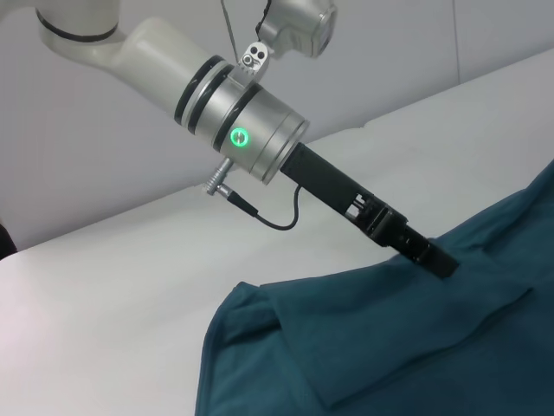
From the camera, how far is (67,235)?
77.1 centimetres

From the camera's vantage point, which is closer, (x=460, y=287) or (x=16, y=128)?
(x=460, y=287)

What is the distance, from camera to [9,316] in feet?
1.99

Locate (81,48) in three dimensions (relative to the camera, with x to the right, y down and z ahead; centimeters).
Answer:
(-15.2, -12.2, 40.1)

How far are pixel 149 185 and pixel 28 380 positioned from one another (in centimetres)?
36.1

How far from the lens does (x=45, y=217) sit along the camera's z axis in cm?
76.6

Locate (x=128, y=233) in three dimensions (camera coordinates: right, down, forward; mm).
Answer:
(-212, 34, 724)

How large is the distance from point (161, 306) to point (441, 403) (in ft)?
0.99

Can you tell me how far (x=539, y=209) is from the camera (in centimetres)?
53.0

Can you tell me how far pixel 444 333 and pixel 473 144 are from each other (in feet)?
1.20

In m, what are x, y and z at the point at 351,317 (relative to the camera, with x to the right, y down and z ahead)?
(0.060, 0.095, 0.459)

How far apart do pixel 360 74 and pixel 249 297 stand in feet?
1.62

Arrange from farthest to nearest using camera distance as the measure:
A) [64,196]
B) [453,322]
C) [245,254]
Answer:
[64,196], [245,254], [453,322]

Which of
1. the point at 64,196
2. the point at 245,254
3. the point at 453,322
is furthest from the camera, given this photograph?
the point at 64,196

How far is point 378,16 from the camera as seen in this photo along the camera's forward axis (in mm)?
811

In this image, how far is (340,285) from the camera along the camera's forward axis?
49.2cm

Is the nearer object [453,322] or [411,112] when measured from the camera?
[453,322]

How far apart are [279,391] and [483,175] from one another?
1.220 ft

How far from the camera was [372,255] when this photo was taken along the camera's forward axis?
0.54 m

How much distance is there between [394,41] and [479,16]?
0.16m

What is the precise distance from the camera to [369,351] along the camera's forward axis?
42.1cm

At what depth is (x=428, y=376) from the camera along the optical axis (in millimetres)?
386
